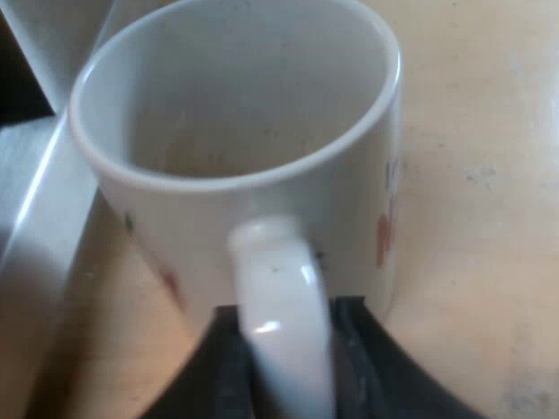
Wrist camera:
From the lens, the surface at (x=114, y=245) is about 9.0 in away.
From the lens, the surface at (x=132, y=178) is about 4.6 in away.
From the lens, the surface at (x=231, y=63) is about 6.7 in away.
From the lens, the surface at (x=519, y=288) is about 7.5 in away.
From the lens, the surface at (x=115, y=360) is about 7.7 in away.
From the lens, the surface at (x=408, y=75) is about 10.9 in away.
